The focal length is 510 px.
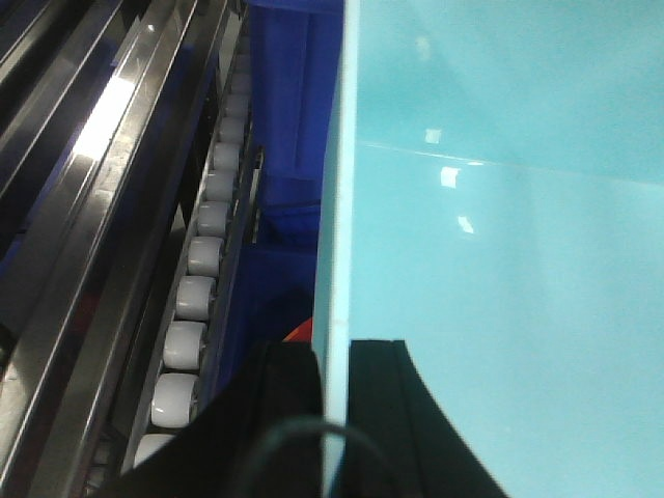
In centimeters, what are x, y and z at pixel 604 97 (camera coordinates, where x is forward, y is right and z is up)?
(22.7, 12.7, 5.6)

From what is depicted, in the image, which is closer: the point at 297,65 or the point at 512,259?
the point at 512,259

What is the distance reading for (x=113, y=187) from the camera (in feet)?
1.325

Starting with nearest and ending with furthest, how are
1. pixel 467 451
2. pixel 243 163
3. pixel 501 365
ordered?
pixel 467 451 → pixel 501 365 → pixel 243 163

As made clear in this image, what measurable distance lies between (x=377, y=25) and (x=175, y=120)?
0.314 m

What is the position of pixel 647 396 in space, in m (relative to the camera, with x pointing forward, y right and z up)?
(0.215, 0.139, -0.072)

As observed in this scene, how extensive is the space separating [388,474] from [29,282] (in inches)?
13.33

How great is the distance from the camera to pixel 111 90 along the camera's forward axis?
474 mm

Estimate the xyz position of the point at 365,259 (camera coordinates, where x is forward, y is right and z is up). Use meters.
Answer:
(0.228, 0.022, -0.016)

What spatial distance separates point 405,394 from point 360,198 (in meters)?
0.155

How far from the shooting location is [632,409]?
21.3cm

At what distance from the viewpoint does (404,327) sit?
216 mm

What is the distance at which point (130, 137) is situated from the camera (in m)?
0.440

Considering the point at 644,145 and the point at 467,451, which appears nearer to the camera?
the point at 467,451

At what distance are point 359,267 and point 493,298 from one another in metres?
0.059

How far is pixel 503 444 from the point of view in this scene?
0.206 meters

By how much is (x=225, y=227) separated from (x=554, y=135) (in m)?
0.281

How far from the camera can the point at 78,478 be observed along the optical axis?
0.313 meters

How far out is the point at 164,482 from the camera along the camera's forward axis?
0.216 ft

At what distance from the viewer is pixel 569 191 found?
24.9 cm

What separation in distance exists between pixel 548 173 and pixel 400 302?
10.1 cm

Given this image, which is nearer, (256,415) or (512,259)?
(256,415)

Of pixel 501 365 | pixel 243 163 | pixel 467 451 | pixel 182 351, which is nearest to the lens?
pixel 467 451
